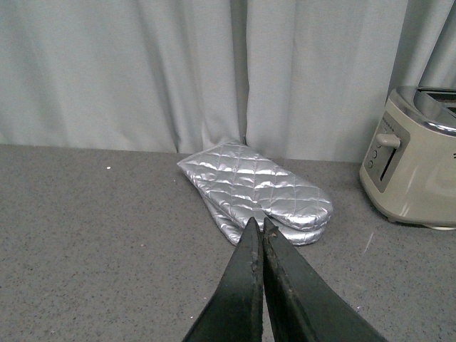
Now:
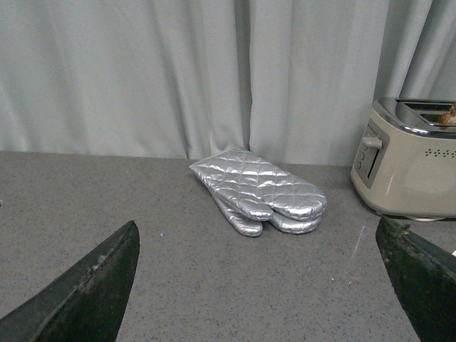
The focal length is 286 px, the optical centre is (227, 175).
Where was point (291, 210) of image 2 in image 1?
[292, 219]
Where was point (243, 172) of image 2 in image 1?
[238, 170]
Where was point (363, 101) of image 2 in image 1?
[376, 90]
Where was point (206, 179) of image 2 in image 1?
[195, 179]
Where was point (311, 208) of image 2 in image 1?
[314, 217]
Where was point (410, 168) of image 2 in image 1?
[433, 172]
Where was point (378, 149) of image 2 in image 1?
[395, 148]
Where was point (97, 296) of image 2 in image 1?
on the gripper
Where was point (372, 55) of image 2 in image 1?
[391, 35]
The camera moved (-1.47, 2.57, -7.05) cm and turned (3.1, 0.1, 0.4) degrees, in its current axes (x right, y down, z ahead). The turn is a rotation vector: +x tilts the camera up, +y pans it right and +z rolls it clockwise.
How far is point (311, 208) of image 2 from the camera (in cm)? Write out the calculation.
In image 1: (314, 217)
Lens distortion: small
Without the rotation = (314, 217) rotated by (-3.1, -0.1, -0.4) degrees = (315, 232)
Disparity in y = 232 - 208 = 24 px
Pixels from centre = 232 - 175 = 57 px
Depth = (focal length · move down - pixels from centre · move ahead) / disparity = (286 · 2.57 - 57 · (-7.05)) / 24 = (735.02 - (-401.85)) / 24 = 1136.87 / 24 = 47.4 cm
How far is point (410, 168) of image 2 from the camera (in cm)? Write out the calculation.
In image 1: (433, 172)
Lens distortion: small
Without the rotation = (433, 172) rotated by (-3.1, -0.1, -0.4) degrees = (432, 186)
Disparity in x = 432 - 410 = 22 px
Pixels from centre = 432 - 227 = 205 px
Depth = (focal length · move right - pixels from centre · move ahead) / disparity = (286 · (-1.47) - 205 · (-7.05)) / 22 = (-420.42 - (-1445.25)) / 22 = 1024.83 / 22 = 46.6 cm
